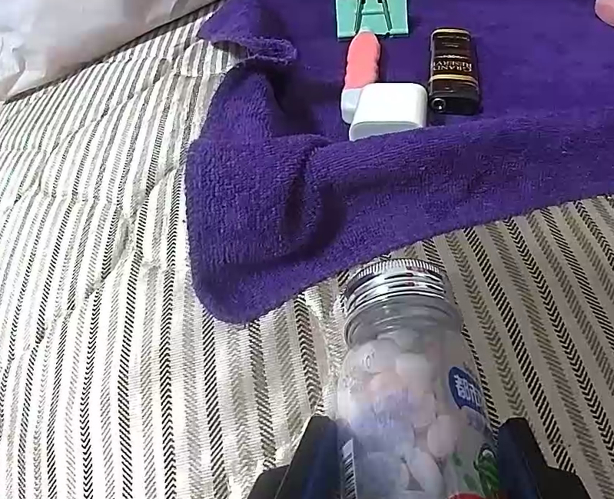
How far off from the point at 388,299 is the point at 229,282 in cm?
5.1

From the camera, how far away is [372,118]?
0.530 ft

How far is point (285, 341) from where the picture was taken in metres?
0.14

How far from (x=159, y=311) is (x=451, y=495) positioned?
0.12m

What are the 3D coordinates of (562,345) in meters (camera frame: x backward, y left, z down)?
(-0.126, -0.077, 0.028)

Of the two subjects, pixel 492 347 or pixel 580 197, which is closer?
pixel 492 347

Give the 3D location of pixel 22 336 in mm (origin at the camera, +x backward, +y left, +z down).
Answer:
(-171, 122, 31)

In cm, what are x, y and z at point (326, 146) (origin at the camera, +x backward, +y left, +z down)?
(-14.2, -0.5, -3.1)

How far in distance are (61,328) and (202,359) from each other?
0.07 metres

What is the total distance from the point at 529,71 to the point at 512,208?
0.355ft

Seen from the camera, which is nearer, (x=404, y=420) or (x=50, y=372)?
(x=404, y=420)

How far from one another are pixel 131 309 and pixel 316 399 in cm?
8.0

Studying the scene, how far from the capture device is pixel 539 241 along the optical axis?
0.502 ft

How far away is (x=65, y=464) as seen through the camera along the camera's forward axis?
132mm

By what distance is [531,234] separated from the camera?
0.15m

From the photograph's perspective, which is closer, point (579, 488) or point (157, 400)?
point (579, 488)

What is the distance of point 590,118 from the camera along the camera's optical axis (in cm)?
13.9

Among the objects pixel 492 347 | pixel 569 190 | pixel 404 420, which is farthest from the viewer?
pixel 569 190

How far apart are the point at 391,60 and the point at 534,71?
0.250 feet

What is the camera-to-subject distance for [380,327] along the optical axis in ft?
0.38

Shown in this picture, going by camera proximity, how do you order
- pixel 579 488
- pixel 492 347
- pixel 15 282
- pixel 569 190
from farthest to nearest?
pixel 15 282
pixel 569 190
pixel 492 347
pixel 579 488

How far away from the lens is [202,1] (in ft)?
1.12

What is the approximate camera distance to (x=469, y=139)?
14.0 cm
